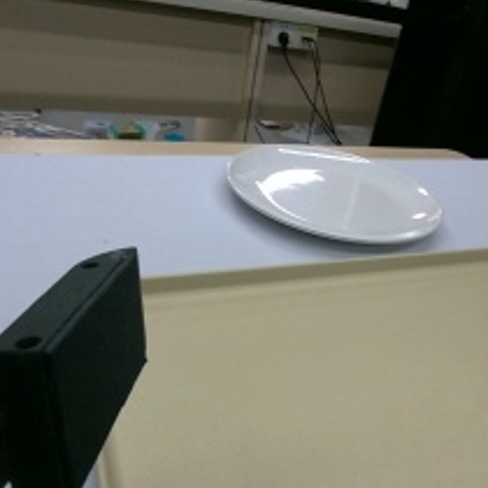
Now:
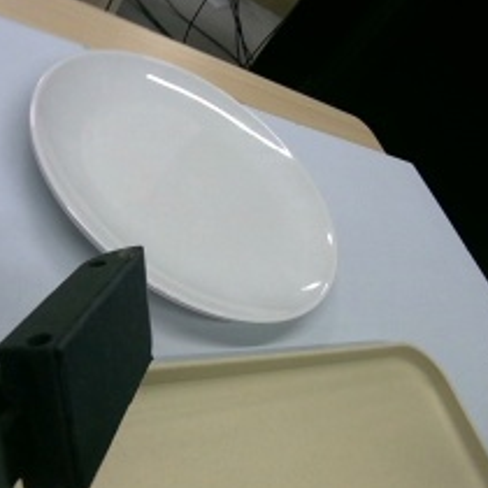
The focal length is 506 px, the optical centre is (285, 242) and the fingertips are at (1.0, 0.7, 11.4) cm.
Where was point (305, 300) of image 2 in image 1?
[421, 226]
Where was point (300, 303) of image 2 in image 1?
[418, 227]
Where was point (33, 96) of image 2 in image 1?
[227, 170]
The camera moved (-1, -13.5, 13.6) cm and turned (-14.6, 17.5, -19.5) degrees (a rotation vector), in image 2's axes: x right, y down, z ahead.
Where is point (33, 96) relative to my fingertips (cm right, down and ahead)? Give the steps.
In image 1: (227, 170)
Lens distortion: small
Without the rotation = (227, 170) rotated by (14.6, -17.5, 19.5) degrees = (108, -28)
Disparity in y = -28 − 96 = -124 px
Pixels from centre = -28 − 242 = -270 px
Depth = (focal length × move down − pixels from centre × move ahead) / disparity = (506 × (-13.5) − (-270) × 13.6) / (-124) = (-6831 − (-3672)) / (-124) = -3159 / (-124) = 25.5 cm
Right of the camera = (x − centre x) × depth / focal length = (33 − 285) × 25.5 / 506 = -12.7 cm
Down from the camera = (y − centre y) × depth / focal length = (96 − 242) × 25.5 / 506 = -7.4 cm
From the fingertips = (right, down, depth) − fingertips = (-12.7, -7.4, 25.5) − (1.0, 0.7, 11.4) = (-13.7, -8.1, 14.1) cm
Between the fingers? no
